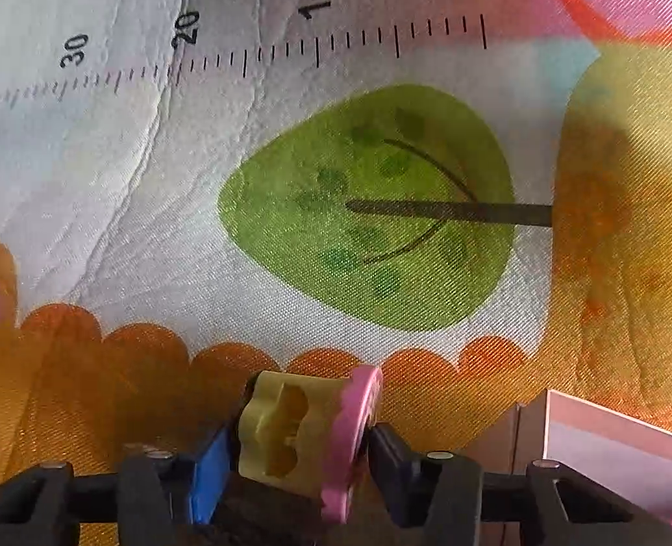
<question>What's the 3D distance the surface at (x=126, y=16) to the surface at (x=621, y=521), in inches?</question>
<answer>About 16.1 inches.</answer>
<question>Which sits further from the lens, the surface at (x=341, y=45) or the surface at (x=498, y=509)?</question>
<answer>The surface at (x=341, y=45).</answer>
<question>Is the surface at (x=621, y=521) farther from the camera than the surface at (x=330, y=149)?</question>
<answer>No.</answer>
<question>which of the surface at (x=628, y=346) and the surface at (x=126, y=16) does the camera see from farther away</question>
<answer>The surface at (x=126, y=16).</answer>
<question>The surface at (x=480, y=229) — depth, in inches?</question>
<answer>About 9.7 inches.</answer>
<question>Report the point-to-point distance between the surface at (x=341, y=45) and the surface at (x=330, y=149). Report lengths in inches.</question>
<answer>About 2.6 inches.</answer>
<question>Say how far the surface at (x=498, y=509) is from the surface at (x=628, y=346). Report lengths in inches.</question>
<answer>About 7.3 inches.</answer>
